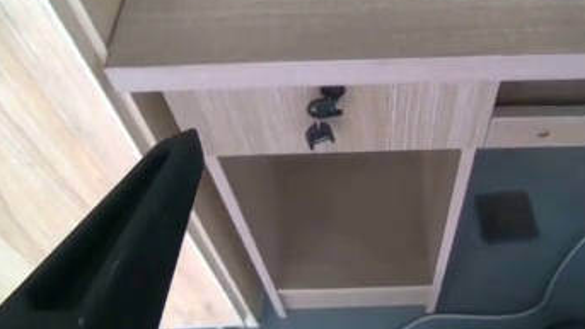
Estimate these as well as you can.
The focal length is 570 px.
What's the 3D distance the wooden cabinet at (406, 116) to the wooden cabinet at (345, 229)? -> Estimated: 20.7 inches.
